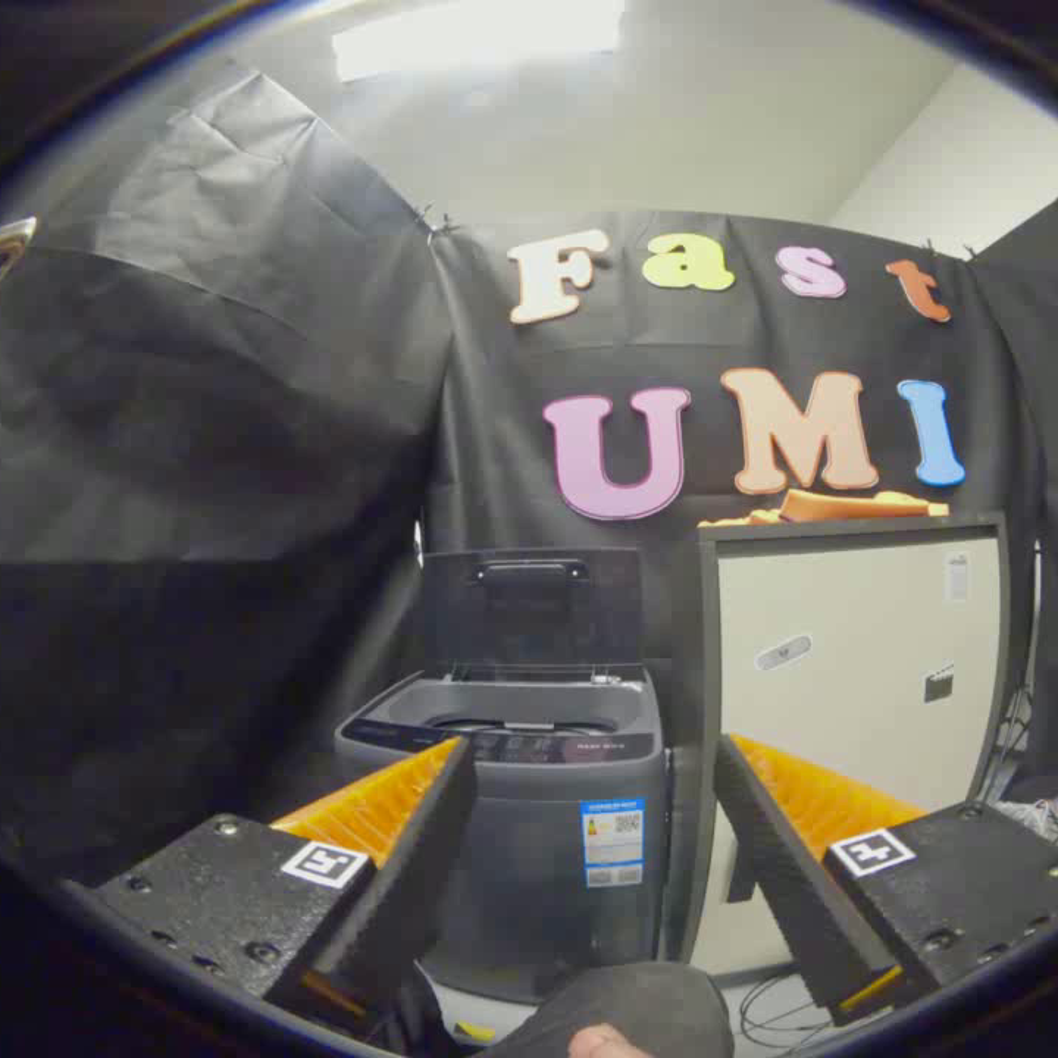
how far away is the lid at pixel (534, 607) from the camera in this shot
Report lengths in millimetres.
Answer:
Around 722 mm.
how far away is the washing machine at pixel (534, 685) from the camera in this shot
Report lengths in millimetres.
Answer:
Around 691 mm.
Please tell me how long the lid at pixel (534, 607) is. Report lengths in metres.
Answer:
It's about 0.337 m long.
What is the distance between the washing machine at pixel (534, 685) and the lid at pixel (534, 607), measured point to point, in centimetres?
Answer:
Estimated: 13.6 cm.
